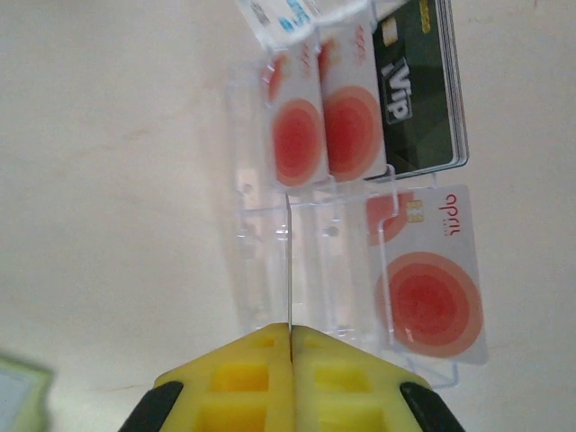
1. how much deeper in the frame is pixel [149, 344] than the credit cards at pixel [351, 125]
5.0 cm, approximately.
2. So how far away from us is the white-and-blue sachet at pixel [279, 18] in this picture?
27.1 cm, roughly.
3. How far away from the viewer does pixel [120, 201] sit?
About 25.1 cm.
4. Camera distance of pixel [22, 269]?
Somewhere near 23.9 cm.
